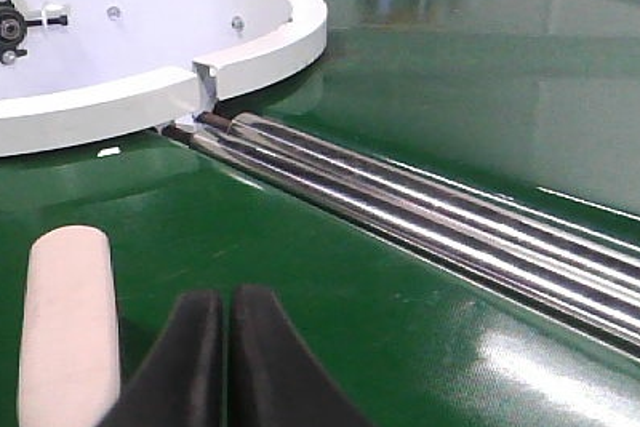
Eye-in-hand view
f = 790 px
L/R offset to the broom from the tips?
The left/right displacement of the broom relative to the tool tip is 5.8 centimetres left.

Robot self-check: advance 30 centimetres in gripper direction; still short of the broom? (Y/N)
N.

